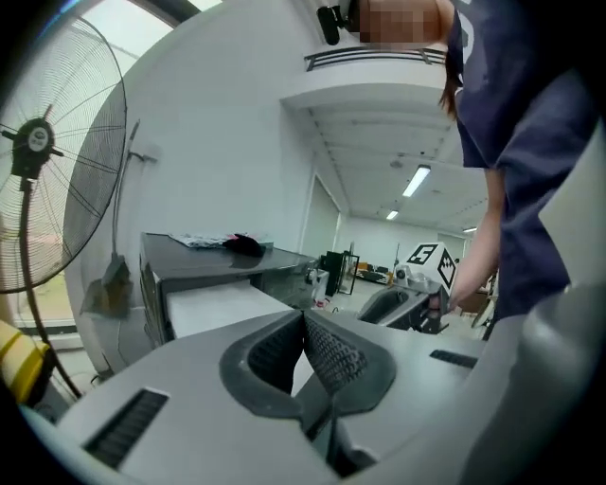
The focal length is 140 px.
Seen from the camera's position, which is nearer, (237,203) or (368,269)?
(237,203)

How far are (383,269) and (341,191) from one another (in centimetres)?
318.5

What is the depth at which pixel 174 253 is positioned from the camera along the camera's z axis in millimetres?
281

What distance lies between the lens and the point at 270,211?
5.182 ft

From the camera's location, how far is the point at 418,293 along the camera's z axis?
187 millimetres

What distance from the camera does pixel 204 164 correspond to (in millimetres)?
799

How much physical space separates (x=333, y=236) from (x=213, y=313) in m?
5.10

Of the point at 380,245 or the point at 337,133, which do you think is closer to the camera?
the point at 337,133

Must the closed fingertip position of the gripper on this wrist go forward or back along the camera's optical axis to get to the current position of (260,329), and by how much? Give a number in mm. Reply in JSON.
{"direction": "back", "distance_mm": 39}

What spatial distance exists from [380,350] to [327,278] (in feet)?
7.16

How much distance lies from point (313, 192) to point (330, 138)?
1116mm

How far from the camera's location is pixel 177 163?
2.078ft

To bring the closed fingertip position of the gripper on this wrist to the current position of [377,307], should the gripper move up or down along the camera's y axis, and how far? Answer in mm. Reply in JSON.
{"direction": "down", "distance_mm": 67}

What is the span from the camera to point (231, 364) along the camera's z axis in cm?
4.1

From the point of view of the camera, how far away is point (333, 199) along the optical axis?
14.003 feet

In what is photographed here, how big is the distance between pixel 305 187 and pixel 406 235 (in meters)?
4.63

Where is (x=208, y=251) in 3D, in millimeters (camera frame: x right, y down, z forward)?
(-276, 37, 385)

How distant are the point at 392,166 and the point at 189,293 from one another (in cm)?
273.8

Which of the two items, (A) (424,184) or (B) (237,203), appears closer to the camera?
(B) (237,203)

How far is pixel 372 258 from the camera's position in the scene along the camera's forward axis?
4.95 metres

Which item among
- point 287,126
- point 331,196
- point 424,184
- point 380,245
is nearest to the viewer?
point 287,126

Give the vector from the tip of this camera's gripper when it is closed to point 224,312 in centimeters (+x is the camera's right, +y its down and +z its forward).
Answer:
(-12.9, 6.3, 8.8)

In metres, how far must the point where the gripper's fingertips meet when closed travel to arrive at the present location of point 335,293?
3.97

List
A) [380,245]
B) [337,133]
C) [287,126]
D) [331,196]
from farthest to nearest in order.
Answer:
[380,245]
[331,196]
[337,133]
[287,126]

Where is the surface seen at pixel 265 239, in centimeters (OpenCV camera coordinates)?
(-17.4, 0.0, 68.8)

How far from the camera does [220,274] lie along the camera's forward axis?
0.793 feet

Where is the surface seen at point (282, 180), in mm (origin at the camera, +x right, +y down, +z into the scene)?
(-227, -724, 1682)
